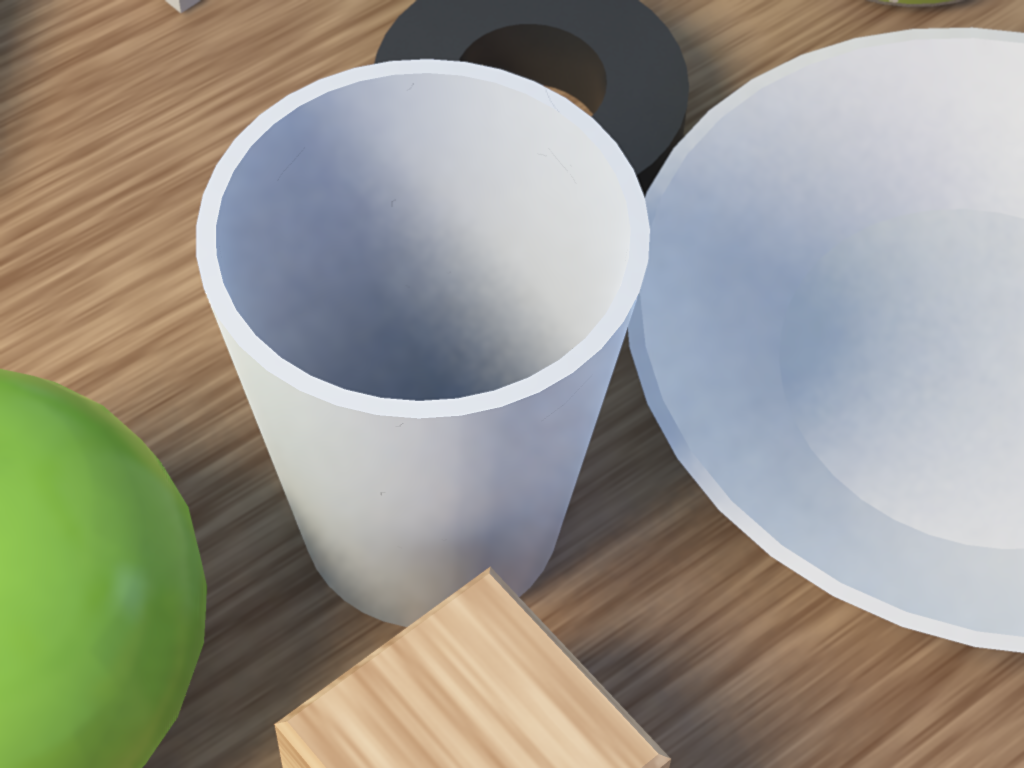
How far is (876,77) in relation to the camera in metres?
0.42

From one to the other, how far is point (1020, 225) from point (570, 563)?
0.12 meters

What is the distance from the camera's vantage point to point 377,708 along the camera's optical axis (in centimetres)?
31.5

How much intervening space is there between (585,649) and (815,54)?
0.448 ft

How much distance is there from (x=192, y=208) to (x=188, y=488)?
2.70 inches

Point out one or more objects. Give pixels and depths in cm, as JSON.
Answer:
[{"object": "cup", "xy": [424, 297], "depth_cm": 37.0}]

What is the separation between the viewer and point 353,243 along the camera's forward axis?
35.5cm

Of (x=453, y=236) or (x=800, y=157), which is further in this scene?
(x=800, y=157)

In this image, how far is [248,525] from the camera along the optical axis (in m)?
0.38

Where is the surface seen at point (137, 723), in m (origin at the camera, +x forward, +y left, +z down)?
(0.315, 0.058, 0.053)

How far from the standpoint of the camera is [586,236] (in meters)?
0.34

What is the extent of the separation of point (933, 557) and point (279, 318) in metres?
0.13

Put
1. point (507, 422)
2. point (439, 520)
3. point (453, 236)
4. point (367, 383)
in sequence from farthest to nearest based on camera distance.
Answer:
point (367, 383), point (453, 236), point (439, 520), point (507, 422)

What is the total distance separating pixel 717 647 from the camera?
371 mm

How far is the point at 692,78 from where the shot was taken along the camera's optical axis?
1.472 ft

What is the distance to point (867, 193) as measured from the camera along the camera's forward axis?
42.2 centimetres

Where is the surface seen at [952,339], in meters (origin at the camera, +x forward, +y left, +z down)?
(0.406, -0.089, -0.009)

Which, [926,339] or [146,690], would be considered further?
[926,339]
